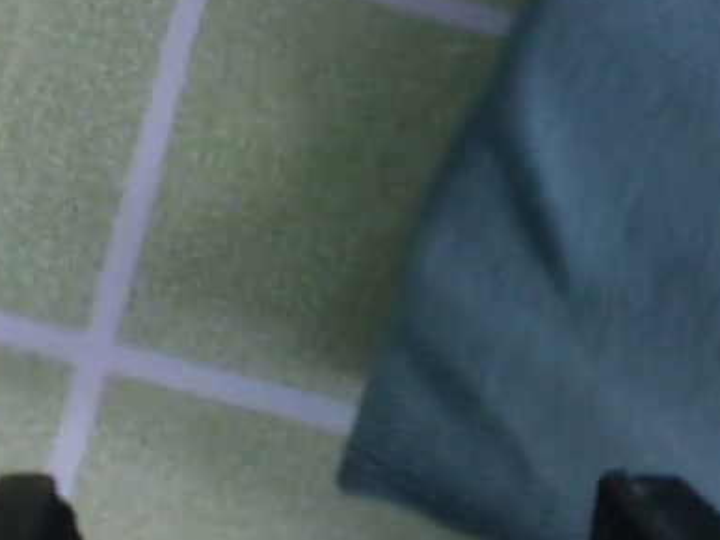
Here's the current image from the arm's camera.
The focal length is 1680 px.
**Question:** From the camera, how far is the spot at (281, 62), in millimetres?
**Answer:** Roughly 153 millimetres.

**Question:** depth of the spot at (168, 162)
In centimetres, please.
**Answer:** Somewhere near 15.0 centimetres.

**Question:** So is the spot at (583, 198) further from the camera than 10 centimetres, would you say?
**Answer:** Yes.

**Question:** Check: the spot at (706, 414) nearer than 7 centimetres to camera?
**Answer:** No.

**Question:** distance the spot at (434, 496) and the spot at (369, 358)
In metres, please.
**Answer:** Somewhere around 0.014 metres.

